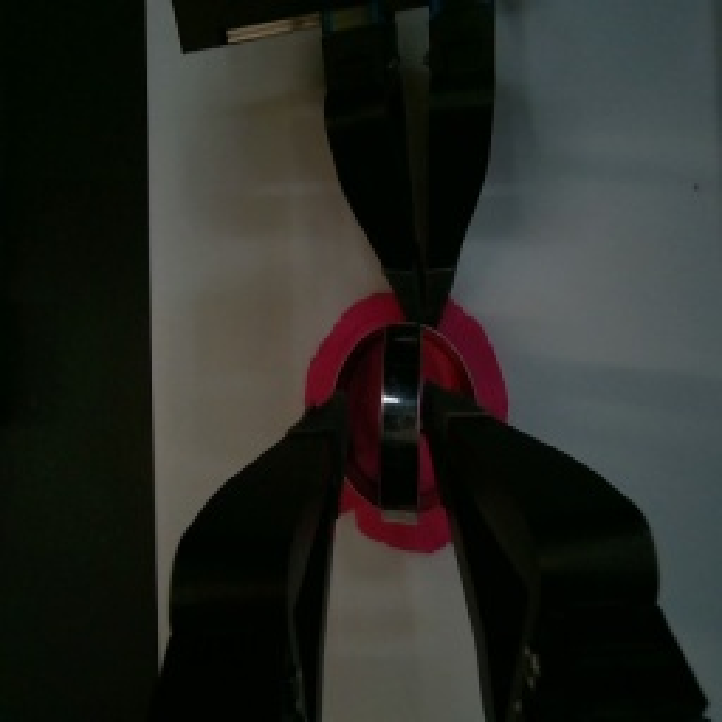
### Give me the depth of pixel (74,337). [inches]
8.4 inches

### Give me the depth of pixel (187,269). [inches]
8.1 inches

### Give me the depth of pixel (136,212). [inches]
8.3 inches

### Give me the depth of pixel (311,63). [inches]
8.0 inches

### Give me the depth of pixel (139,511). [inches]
8.0 inches

